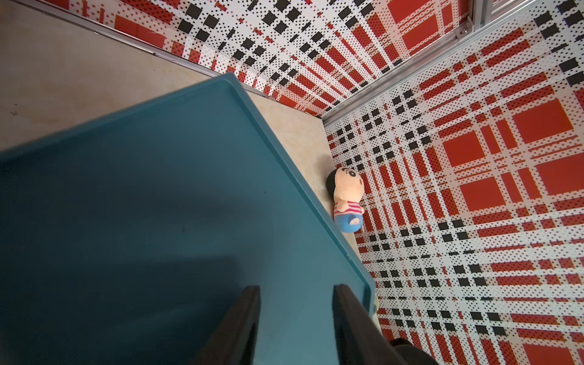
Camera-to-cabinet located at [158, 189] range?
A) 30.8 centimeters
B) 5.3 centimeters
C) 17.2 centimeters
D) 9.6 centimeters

D

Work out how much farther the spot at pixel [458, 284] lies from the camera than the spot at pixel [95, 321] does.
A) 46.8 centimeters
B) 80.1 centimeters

A

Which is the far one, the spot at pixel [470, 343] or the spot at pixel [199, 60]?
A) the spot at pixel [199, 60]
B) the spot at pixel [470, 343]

B

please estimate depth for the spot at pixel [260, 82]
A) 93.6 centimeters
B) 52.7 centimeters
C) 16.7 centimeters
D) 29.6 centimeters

B

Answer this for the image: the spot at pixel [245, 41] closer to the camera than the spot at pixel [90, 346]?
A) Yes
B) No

B

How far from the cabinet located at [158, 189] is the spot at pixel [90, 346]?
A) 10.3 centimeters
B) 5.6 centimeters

B

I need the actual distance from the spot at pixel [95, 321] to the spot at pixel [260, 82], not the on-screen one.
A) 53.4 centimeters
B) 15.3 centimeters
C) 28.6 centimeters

A

